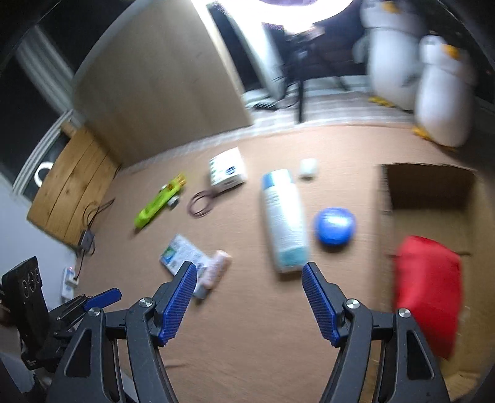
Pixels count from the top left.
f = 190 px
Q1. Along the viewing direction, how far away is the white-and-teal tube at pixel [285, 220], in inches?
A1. 9.2 inches

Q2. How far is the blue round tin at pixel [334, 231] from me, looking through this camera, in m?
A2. 0.213 meters

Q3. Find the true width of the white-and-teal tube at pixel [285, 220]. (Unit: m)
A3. 0.049 meters

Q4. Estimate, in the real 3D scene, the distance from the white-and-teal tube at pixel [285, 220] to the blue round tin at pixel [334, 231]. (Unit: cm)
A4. 6.3 centimeters

